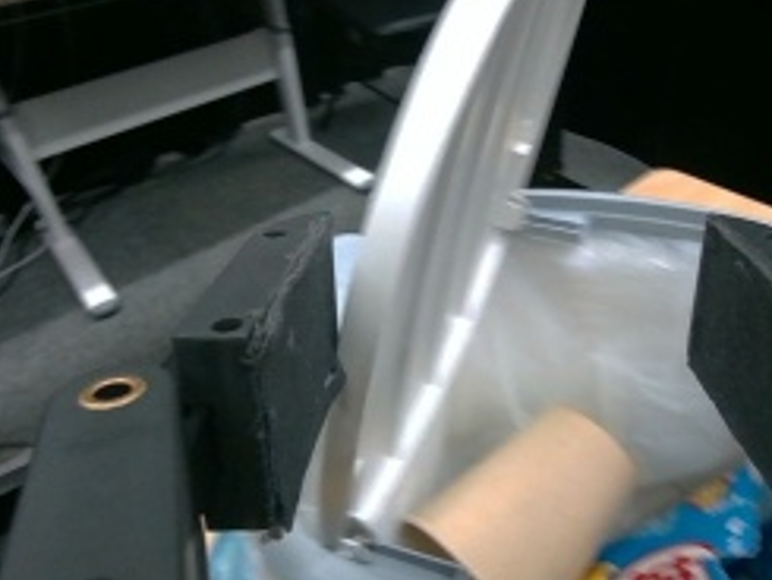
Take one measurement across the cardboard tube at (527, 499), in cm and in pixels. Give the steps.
Real size: about 5.6 cm
Edges: (493, 455), (583, 569)
Apparent size = sqrt((583 - 493)^2 + (569 - 455)^2) = 145 px
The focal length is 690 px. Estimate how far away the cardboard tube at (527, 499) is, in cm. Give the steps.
Distance = focal length * real size / apparent size = 690 * 5.6 / 145 = 26.6 cm
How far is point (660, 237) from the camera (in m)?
0.267
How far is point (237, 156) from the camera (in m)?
2.281
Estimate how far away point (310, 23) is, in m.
2.269
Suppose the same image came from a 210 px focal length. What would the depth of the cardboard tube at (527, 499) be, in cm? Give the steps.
Distance = focal length * real size / apparent size = 210 * 5.6 / 145 = 8.1 cm
